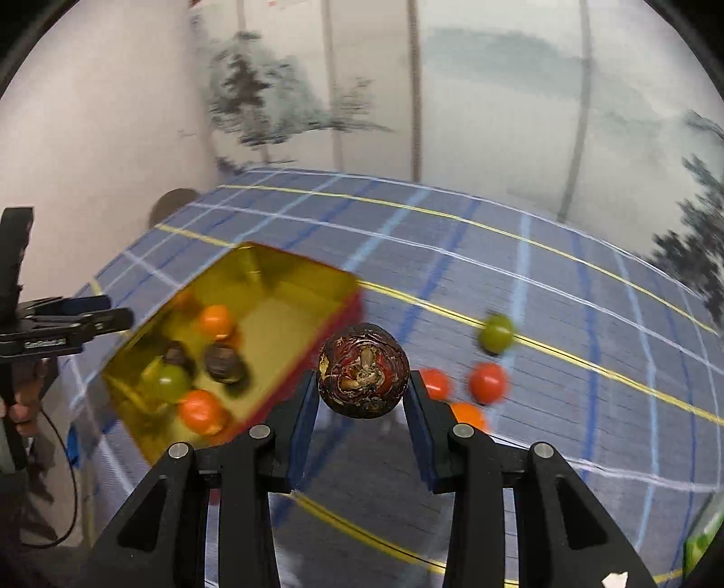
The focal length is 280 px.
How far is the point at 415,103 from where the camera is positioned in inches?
26.42

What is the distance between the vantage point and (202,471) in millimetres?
60

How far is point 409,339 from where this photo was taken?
25.9 centimetres

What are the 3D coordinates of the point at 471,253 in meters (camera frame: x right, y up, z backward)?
(0.151, 0.071, -0.350)

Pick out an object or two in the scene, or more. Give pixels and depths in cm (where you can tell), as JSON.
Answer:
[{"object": "gold tin", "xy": [272, 276], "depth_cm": 33.3}, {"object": "green packet", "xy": [704, 538]}, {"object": "dark red wrinkled fruit", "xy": [363, 371], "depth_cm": 10.0}, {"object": "green tomato", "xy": [497, 334], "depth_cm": 22.1}]

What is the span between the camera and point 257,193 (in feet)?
1.87

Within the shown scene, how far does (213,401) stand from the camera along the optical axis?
0.19m

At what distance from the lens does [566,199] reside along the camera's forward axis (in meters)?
0.61

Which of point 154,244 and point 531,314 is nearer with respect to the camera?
point 531,314

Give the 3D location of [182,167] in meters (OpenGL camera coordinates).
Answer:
(-1.150, 0.904, -1.361)

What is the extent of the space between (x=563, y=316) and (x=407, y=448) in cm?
23.6

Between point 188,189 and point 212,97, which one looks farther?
point 188,189

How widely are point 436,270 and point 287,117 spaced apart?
49.57 inches

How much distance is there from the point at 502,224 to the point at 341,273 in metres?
0.32

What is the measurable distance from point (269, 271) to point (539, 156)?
77.2cm

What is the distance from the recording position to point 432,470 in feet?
0.21

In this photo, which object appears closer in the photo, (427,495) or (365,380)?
(365,380)

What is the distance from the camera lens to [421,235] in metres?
0.39
